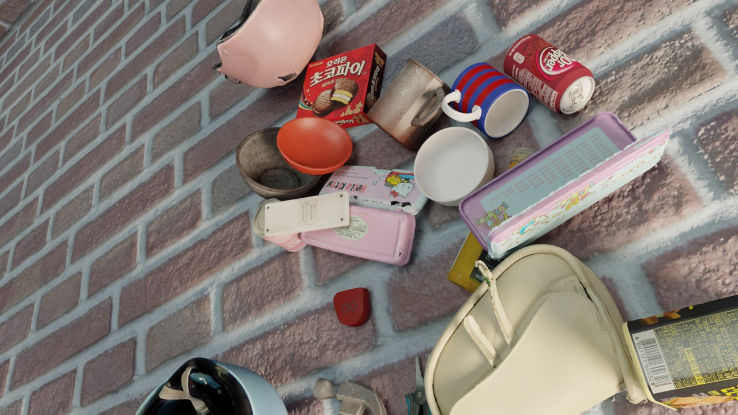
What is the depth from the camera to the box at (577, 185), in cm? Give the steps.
Edges: (479, 243), (665, 128)
True size across the view ~ 23.6 cm
Apparent size = sqrt((665 - 479)**2 + (243 - 128)**2) = 219 px
Focal length ~ 530 px
Distance from the camera = focal length * true size / apparent size = 530 * 23.6 / 219 = 57.1 cm
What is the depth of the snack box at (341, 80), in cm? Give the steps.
Edges: (362, 47), (344, 128)
True size across the view ~ 14.6 cm
Apparent size = sqrt((362 - 344)**2 + (128 - 47)**2) = 83 px
Distance from the camera = focal length * true size / apparent size = 530 * 14.6 / 83 = 93.2 cm
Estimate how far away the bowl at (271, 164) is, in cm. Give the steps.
Edges: (247, 135), (300, 197)
True size across the view ~ 13.6 cm
Apparent size = sqrt((300 - 247)**2 + (197 - 135)**2) = 82 px
Distance from the camera = focal length * true size / apparent size = 530 * 13.6 / 82 = 87.9 cm
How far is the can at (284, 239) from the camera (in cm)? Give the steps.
Edges: (262, 201), (293, 252)
True size across the view ~ 9.6 cm
Apparent size = sqrt((293 - 262)**2 + (252 - 201)**2) = 60 px
Distance from the camera = focal length * true size / apparent size = 530 * 9.6 / 60 = 84.8 cm
